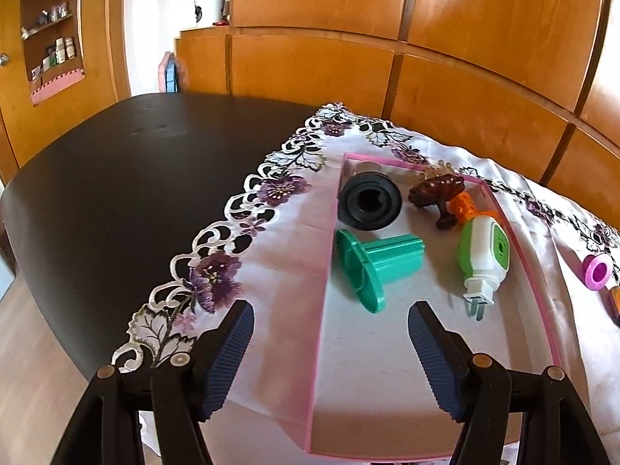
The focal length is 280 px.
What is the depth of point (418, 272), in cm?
23.5
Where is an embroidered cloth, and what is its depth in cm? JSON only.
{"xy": [288, 231], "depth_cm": 26.0}
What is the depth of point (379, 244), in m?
0.21
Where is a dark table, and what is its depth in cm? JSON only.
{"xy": [131, 187], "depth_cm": 29.6}
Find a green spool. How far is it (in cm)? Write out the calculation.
Position in the image: (377, 267)
Edges: (375, 313), (380, 239)
Apparent size = √((380 − 375)² + (313 − 239)²) = 74 px
Real size ≈ 5.6 cm
Distance = focal length × real size / apparent size = 280 × 5.6 / 74 = 21.2 cm
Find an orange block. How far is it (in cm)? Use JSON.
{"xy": [464, 205], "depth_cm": 28.4}
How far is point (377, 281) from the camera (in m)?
0.18
